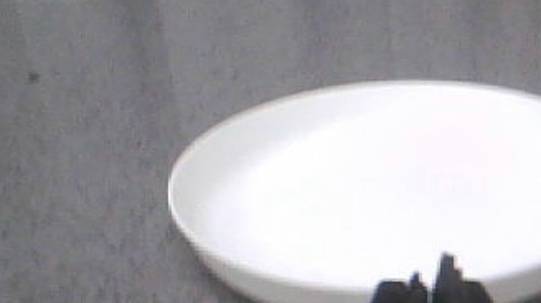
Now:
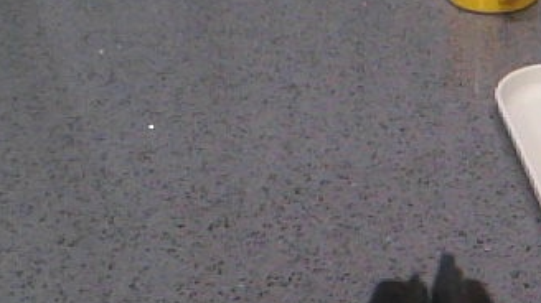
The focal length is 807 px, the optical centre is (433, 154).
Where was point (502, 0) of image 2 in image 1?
out of view
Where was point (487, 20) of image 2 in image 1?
out of view
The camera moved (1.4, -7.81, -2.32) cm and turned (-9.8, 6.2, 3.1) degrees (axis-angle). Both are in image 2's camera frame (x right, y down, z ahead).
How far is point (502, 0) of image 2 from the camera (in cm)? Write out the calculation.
In image 1: out of view, so can't triangulate
Depth by eye ≈ 55.6 cm
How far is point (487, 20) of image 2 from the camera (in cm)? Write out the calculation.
In image 1: out of view, so can't triangulate
Depth by eye ≈ 56.1 cm
